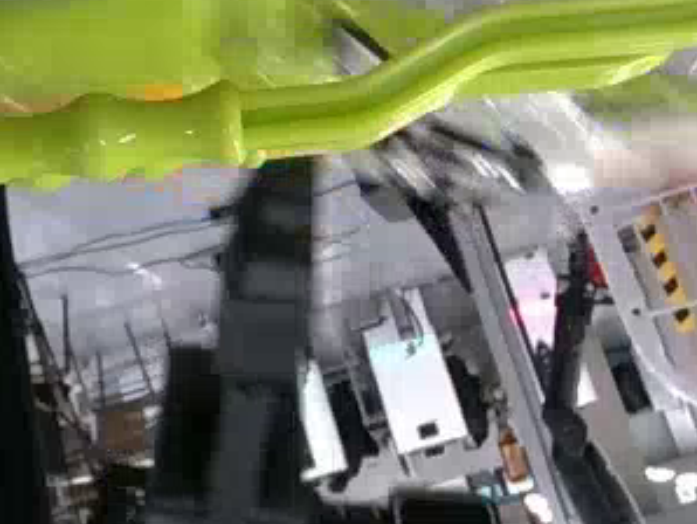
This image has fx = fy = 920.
i need the depth for point (211, 251)
Reply in plain English.
Point (211, 251) is at a depth of 156.0 in.
i need the depth for point (457, 506)
Reply in plain English.
Point (457, 506) is at a depth of 17.0 in.
i need the depth for point (197, 394)
Reply in plain English.
Point (197, 394) is at a depth of 13.9 in.
i need the depth for point (192, 499)
Reply in plain English.
Point (192, 499) is at a depth of 13.1 in.
